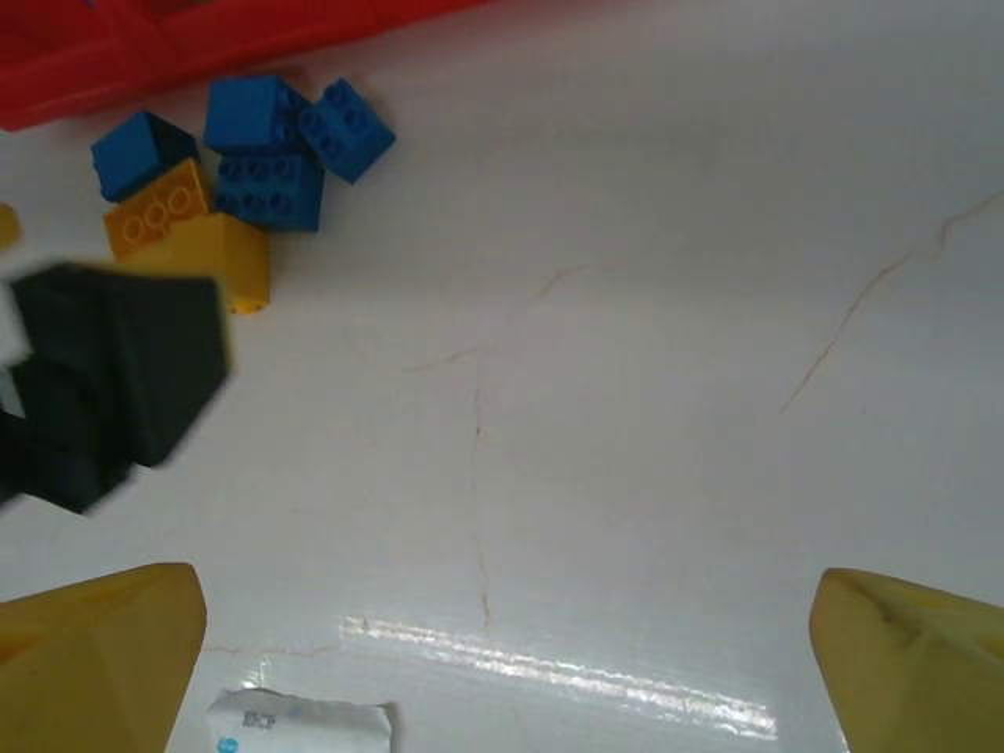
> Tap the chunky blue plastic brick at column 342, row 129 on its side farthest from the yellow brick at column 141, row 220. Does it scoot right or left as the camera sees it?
left
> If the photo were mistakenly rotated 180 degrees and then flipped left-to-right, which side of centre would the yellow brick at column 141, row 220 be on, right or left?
left
